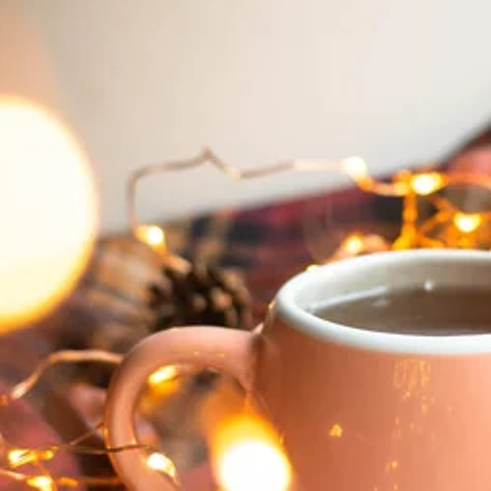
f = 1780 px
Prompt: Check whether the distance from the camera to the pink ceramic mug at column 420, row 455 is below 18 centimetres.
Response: nope

